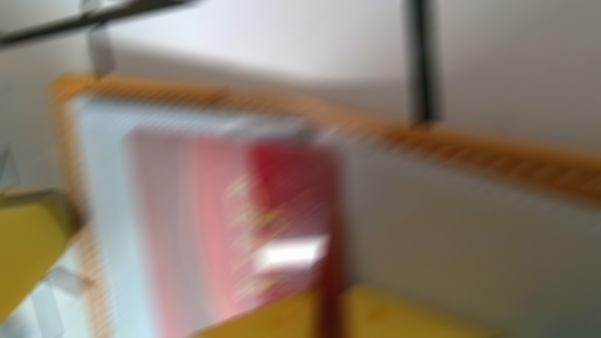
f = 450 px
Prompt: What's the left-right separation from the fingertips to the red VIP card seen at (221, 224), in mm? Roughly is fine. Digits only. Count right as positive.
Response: -24

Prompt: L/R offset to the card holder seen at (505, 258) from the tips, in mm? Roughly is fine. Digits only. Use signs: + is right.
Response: 26

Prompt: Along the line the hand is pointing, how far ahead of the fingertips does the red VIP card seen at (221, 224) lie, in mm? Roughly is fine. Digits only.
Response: 12

